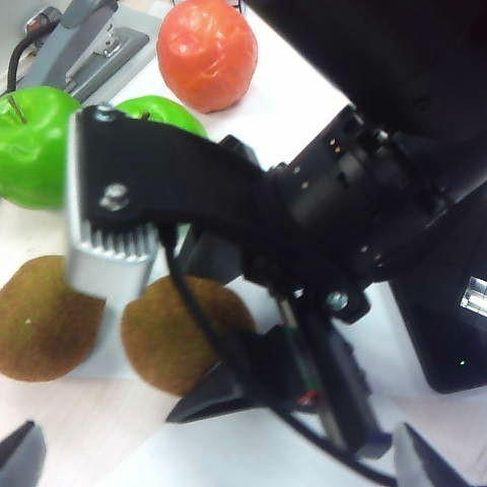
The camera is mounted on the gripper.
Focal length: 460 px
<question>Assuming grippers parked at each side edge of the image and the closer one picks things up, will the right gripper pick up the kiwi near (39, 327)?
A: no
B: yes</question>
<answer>A</answer>
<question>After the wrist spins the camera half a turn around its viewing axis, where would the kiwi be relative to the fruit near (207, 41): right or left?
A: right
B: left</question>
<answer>A</answer>
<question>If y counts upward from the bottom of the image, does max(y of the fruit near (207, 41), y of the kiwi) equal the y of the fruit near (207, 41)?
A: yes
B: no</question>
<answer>A</answer>
